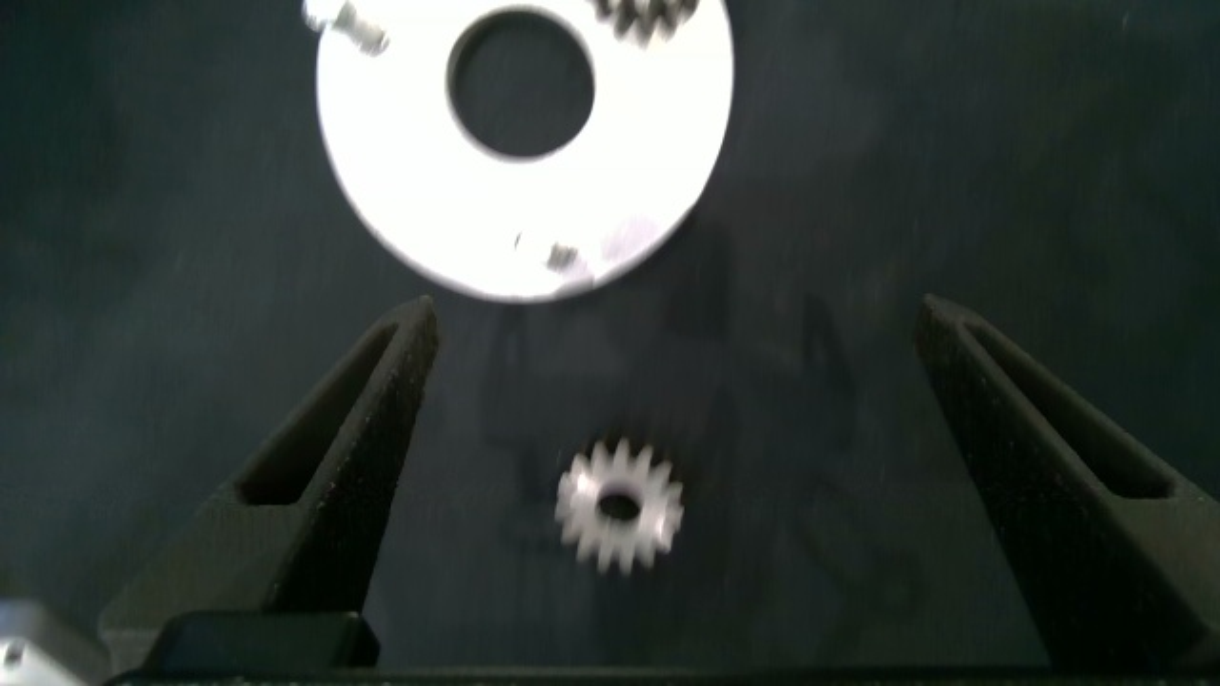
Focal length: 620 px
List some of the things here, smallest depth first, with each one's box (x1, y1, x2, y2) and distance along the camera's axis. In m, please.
white plastic part: [318, 0, 734, 301], 0.207 m
small metal gear: [555, 440, 682, 574], 0.211 m

